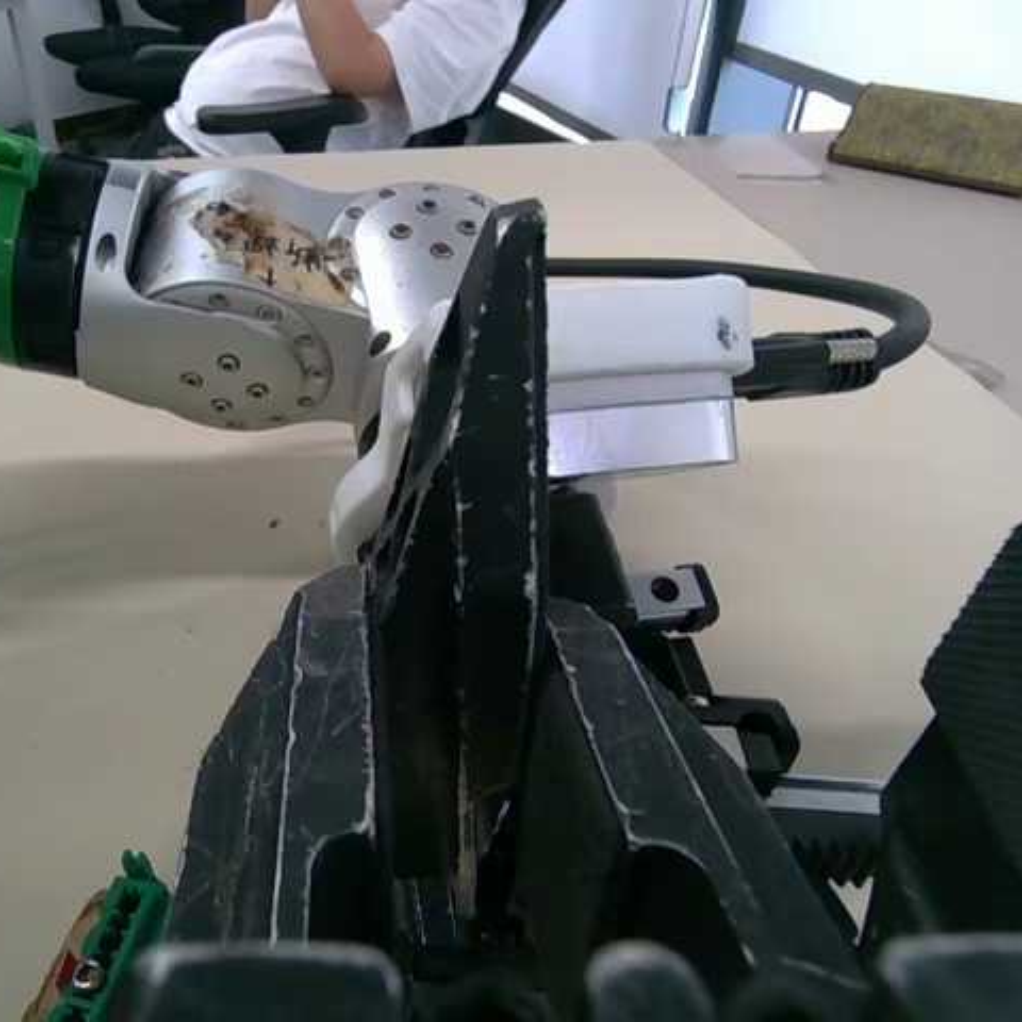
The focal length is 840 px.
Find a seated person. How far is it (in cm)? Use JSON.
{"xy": [380, 62], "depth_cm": 110.9}
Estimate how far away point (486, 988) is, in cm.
8.1
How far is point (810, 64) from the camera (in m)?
1.11
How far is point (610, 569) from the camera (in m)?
0.15
